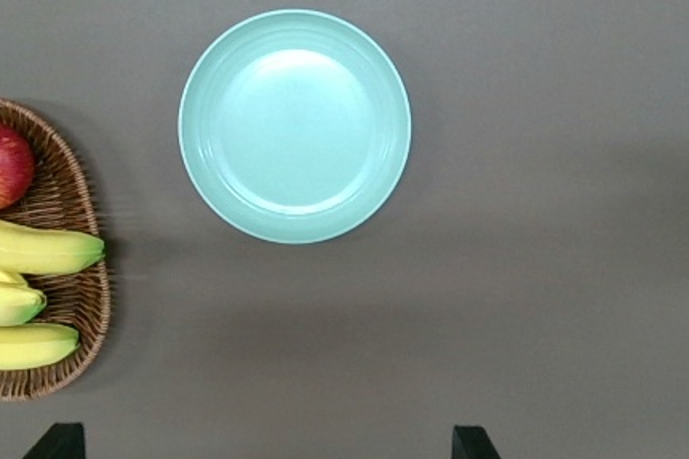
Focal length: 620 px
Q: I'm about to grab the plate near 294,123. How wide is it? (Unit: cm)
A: Somewhere near 19.8 cm.
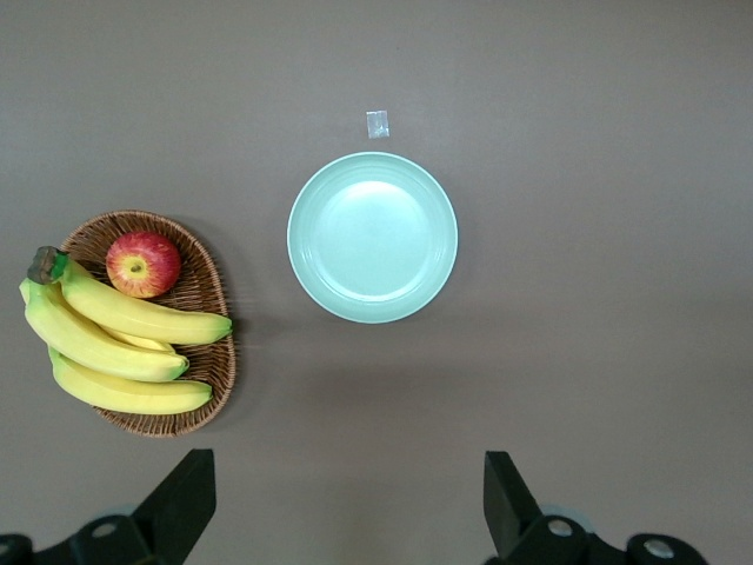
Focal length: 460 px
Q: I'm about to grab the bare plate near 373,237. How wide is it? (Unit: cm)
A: Somewhere near 19.7 cm.
